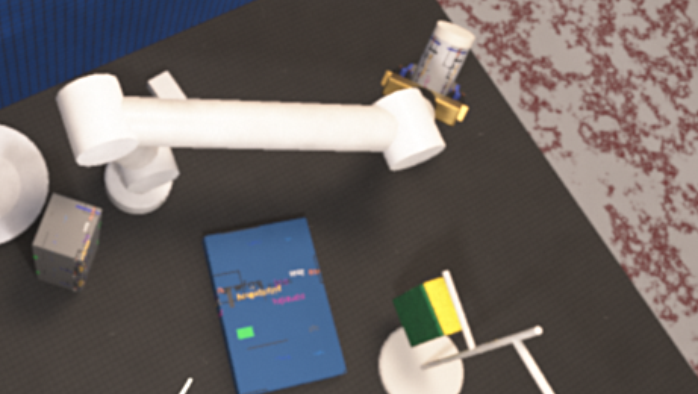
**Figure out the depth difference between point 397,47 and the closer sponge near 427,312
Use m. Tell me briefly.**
Around 0.33 m deeper.

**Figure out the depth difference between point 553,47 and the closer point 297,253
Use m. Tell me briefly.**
Around 1.31 m deeper.

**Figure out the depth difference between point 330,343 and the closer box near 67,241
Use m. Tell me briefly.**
Around 0.24 m deeper.

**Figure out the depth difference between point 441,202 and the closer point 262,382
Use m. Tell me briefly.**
Around 0.20 m deeper.

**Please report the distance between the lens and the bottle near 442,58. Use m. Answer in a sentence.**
The camera is 1.36 m from the bottle near 442,58.

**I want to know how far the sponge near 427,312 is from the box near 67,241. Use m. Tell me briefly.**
~0.48 m

